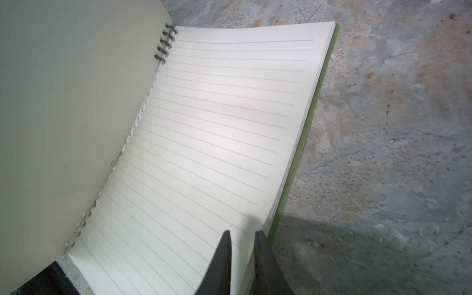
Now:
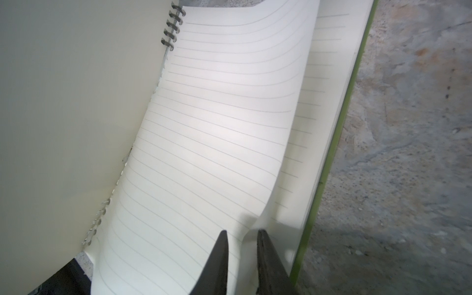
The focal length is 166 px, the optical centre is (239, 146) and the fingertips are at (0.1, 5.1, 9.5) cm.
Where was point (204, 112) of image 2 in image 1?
[195, 120]
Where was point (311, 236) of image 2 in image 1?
[277, 231]
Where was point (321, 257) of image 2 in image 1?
[285, 250]
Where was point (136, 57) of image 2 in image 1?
[129, 68]
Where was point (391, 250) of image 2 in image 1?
[341, 241]
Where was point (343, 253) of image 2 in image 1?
[304, 245]
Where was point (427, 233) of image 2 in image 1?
[369, 225]
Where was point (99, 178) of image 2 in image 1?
[87, 180]
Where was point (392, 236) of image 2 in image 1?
[343, 229]
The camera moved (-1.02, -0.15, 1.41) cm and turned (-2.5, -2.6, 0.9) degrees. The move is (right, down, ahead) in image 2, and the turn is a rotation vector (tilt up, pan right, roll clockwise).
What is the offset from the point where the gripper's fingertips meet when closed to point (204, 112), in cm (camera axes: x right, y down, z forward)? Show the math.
Match in image 1: (195, 120)
Lens distortion: small
With the camera's turn undone = (195, 120) rotated by (2.5, 2.6, -0.9) degrees = (202, 113)
Shift in x = 202 − 204 = -2 px, too small to triangulate
Estimated depth ≈ 14.2 cm
Right of the camera ≈ -3.0 cm
Down from the camera ≈ -2.7 cm
Offset = (right, down, depth) − fingertips = (-3.0, -2.7, 14.2) − (0.1, 5.1, 9.5) = (-3.1, -7.8, 4.7) cm
Between the fingers? no
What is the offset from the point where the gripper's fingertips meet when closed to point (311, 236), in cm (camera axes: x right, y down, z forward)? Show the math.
Match in image 1: (277, 231)
Lens distortion: small
With the camera's turn undone = (277, 231) rotated by (2.5, 2.6, -0.9) degrees = (285, 222)
Shift in x = 285 − 311 = -26 px
Pixels from centre = 285 − 239 = 46 px
Depth = (focal length × move right − pixels from centre × move ahead) ÷ shift = (166 × (-1.02) − 46 × 1.41) ÷ (-26) = (-169.32 − 64.86) ÷ (-26) = -234.18 ÷ (-26) = 9.0 cm
Right of the camera ≈ 3.9 cm
Down from the camera ≈ 4.6 cm
Offset = (right, down, depth) − fingertips = (3.9, 4.6, 9.0) − (0.1, 5.1, 9.5) = (3.8, -0.5, -0.5) cm
Between the fingers? maybe
